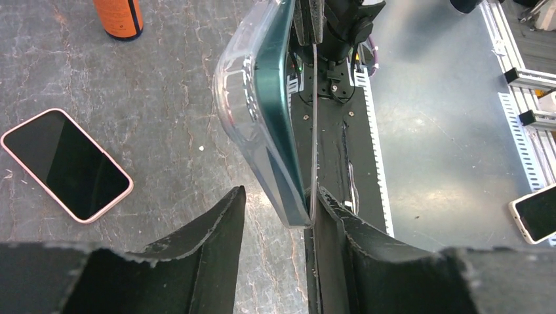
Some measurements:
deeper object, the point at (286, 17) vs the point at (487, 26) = the point at (487, 26)
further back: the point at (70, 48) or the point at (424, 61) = the point at (424, 61)
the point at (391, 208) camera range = 0.46 meters
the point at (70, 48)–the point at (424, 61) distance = 0.65 meters
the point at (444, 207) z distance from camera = 0.49 meters
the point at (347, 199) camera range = 0.45 meters
